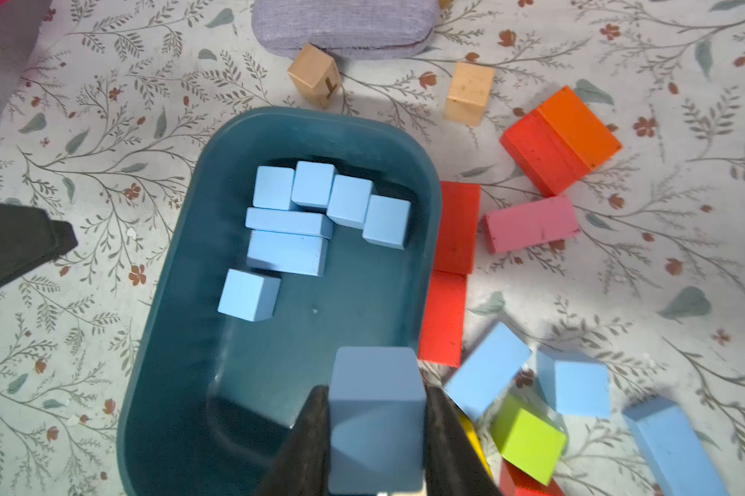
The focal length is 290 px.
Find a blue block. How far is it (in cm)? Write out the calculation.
Pixel: (286, 254)
Edges: (248, 248), (325, 257)
Apparent span = √((325 − 248)² + (257 − 248)²) = 78 px
Actual span ≈ 6.4 cm
Depth = focal length × actual span ÷ apparent span = 290 × 6.4 ÷ 78 = 23.8 cm
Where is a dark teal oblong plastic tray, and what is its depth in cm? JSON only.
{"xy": [177, 300], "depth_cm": 19.3}
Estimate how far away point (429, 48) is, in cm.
25.9
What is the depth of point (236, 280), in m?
0.214
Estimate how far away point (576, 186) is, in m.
0.224
